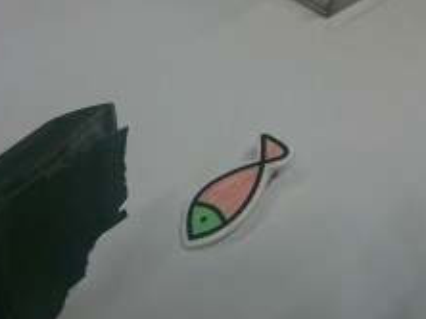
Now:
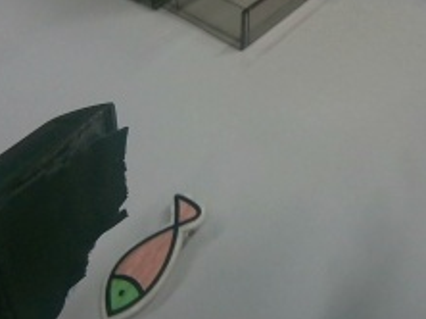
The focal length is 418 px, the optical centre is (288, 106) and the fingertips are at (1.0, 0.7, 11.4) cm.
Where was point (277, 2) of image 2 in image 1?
out of view
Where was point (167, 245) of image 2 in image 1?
[253, 180]
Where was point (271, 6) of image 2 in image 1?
out of view
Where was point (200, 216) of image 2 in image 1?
[287, 156]
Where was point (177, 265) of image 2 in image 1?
[260, 201]
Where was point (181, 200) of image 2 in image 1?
[268, 139]
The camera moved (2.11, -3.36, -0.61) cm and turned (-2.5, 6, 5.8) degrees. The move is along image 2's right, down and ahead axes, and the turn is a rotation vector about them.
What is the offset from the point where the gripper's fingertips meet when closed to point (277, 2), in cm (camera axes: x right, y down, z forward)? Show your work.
Match in image 1: out of view, so can't triangulate
Estimated depth ≈ 28.8 cm
Right of the camera = (x - centre x) × depth / focal length = (277 - 288) × 28.8 / 418 = -0.8 cm
Down from the camera = (y - centre y) × depth / focal length = (2 - 106) × 28.8 / 418 = -7.2 cm
From the fingertips = (right, down, depth) - fingertips = (-0.8, -7.2, 28.8) - (1.0, 0.7, 11.4) = (-1.8, -7.9, 17.4) cm
Would the fingertips close on that exact spot? no
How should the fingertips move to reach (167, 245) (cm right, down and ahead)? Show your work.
Match in image 1: (253, 180)
Lens distortion: small
Without the rotation = (253, 180) rotated by (2.5, -6, -5.8) degrees = (216, 168)
Disparity in y = 168 - 245 = -77 px
Pixels from centre = 168 - 106 = 62 px
Depth = (focal length × move down - pixels from centre × move ahead) / disparity = (418 × (-3.36) - 62 × (-0.61)) / (-77) = (-1404.48 - (-37.82)) / (-77) = -1366.66 / (-77) = 17.7 cm
Right of the camera = (x - centre x) × depth / focal length = (167 - 288) × 17.7 / 418 = -5.1 cm
Down from the camera = (y - centre y) × depth / focal length = (245 - 106) × 17.7 / 418 = 5.9 cm
From the fingertips = (right, down, depth) - fingertips = (-5.1, 5.9, 17.7) - (1.0, 0.7, 11.4) = (-6.1, 5.2, 6.3) cm
Would the fingertips close on that exact spot? no
